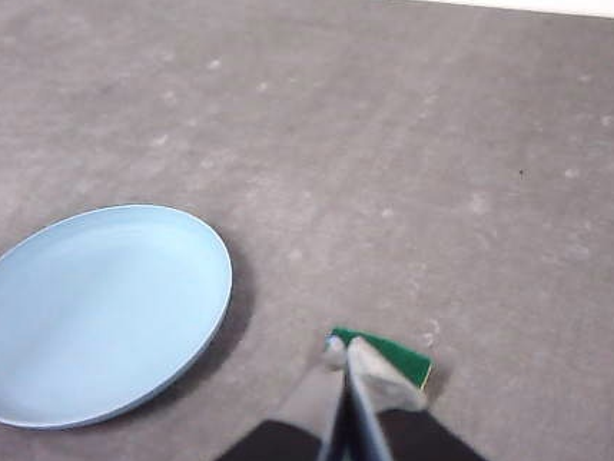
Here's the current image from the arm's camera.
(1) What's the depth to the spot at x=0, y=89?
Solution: Along the camera's viewing axis, the spot at x=0, y=89 is 0.77 m out.
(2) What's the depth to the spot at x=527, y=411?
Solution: Along the camera's viewing axis, the spot at x=527, y=411 is 0.39 m out.
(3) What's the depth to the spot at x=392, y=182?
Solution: Along the camera's viewing axis, the spot at x=392, y=182 is 0.56 m out.
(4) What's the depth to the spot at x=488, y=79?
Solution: Along the camera's viewing axis, the spot at x=488, y=79 is 0.65 m out.
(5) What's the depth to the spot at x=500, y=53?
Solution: Along the camera's viewing axis, the spot at x=500, y=53 is 0.68 m out.
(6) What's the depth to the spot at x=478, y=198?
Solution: Along the camera's viewing axis, the spot at x=478, y=198 is 0.53 m out.
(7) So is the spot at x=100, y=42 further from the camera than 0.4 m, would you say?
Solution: yes
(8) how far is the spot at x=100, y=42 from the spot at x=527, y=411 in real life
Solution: From the spot at x=527, y=411 to the spot at x=100, y=42 it is 0.67 m.
